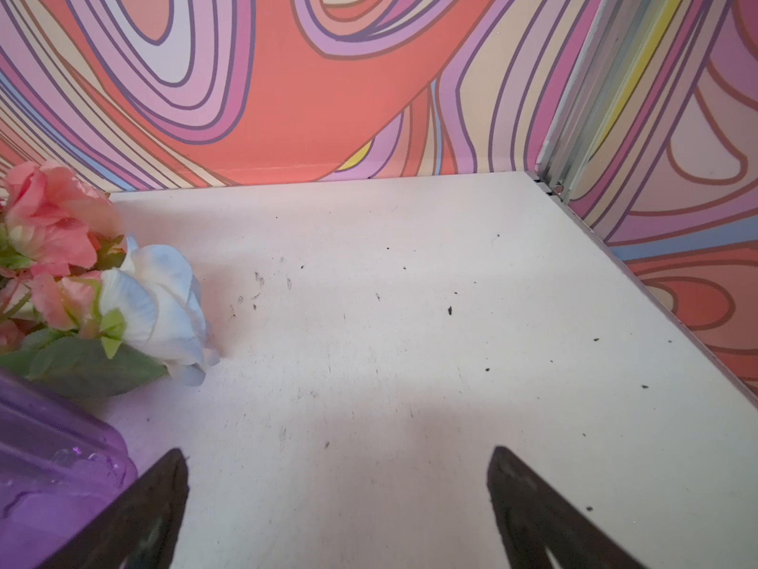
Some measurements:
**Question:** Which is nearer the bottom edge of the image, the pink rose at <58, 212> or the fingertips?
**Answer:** the fingertips

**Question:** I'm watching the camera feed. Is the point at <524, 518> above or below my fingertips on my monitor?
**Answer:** below

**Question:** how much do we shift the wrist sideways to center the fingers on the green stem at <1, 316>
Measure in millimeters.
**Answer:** 191 mm left

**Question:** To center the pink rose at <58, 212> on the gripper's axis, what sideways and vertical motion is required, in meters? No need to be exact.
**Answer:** 0.16 m left; 0.04 m up

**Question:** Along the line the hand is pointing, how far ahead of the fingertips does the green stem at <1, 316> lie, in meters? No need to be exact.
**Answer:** around 0.10 m

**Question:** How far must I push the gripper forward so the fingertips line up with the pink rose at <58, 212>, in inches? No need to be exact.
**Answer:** around 5 in

